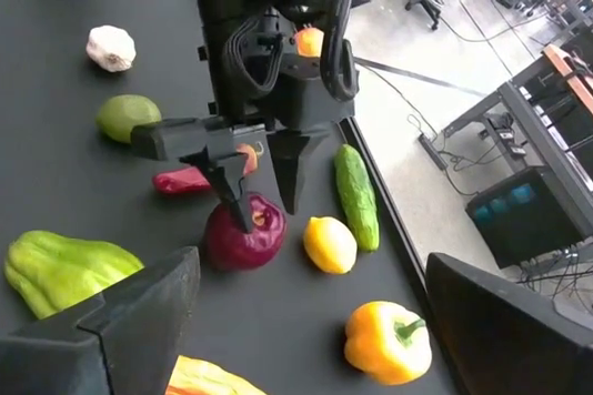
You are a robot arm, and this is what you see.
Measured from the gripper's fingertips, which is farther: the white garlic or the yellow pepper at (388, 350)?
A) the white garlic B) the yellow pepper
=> A)
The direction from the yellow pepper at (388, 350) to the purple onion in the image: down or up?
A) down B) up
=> B)
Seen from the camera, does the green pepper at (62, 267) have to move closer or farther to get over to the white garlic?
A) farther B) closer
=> A)
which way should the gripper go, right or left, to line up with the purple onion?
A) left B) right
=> A)
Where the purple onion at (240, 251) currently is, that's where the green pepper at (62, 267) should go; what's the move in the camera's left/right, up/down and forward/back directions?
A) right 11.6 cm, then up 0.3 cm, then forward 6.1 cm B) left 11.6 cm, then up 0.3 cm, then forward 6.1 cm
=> A)
